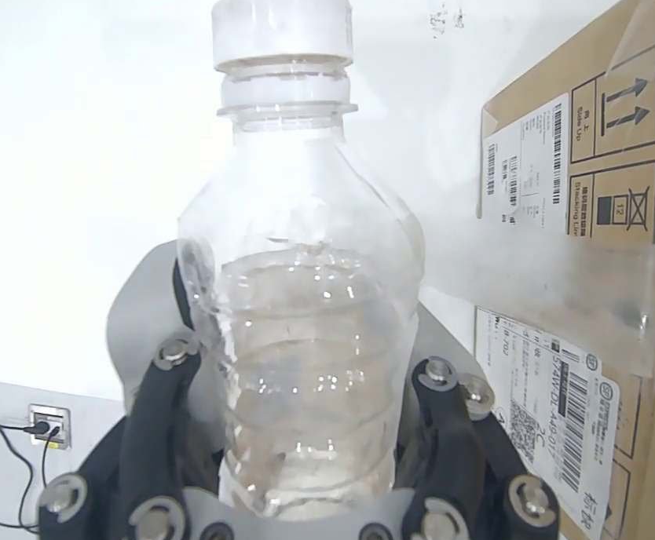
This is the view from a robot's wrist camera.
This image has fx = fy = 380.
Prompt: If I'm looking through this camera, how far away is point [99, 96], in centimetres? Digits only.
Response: 26.5

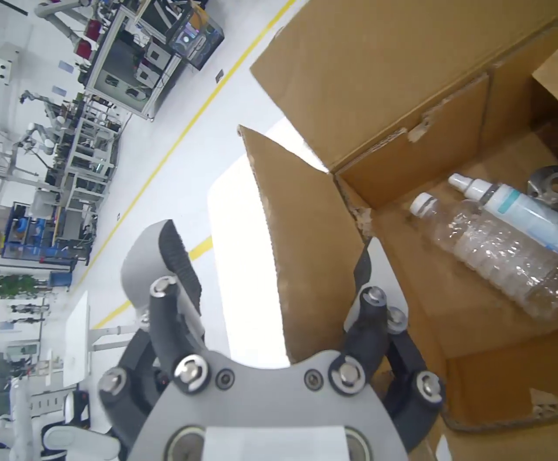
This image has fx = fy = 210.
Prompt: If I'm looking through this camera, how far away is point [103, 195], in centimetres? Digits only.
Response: 405.0

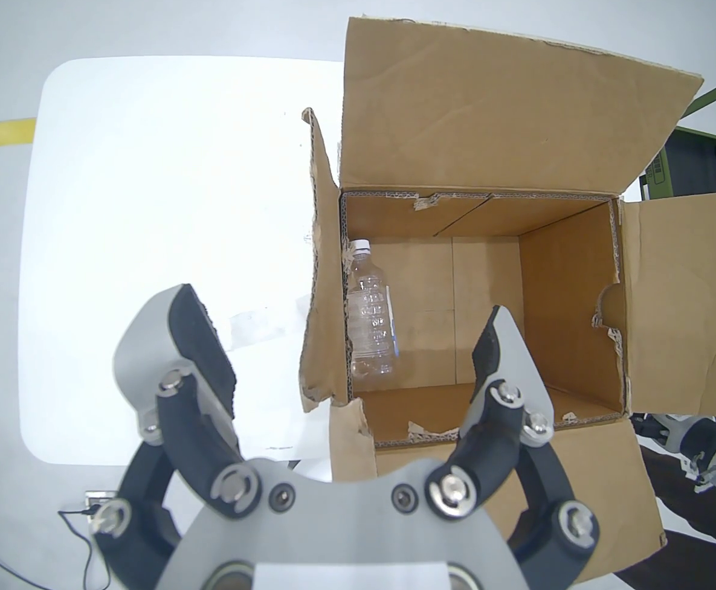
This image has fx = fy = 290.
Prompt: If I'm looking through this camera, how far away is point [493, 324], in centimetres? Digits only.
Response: 11.2

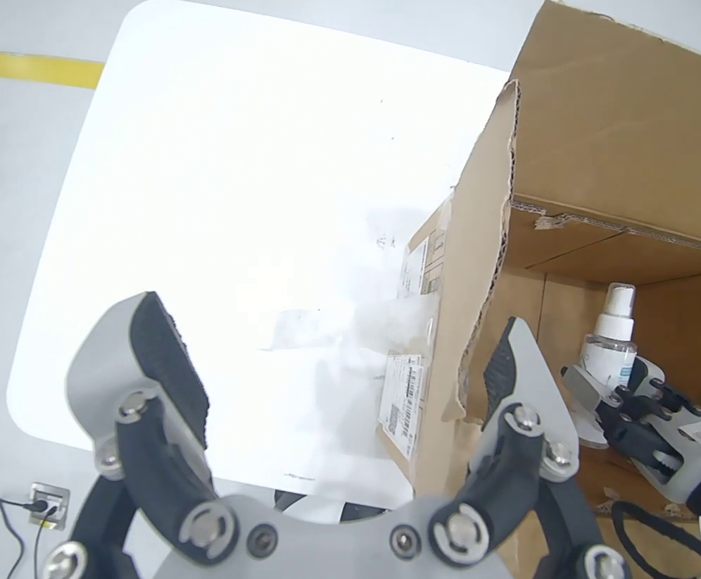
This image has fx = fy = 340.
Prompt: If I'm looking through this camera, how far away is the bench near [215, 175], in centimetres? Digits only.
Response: 41.7

